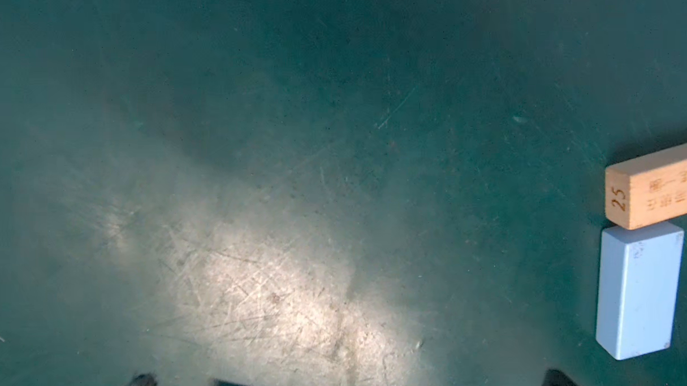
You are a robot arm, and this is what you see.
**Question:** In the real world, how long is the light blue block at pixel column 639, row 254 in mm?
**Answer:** 62 millimetres

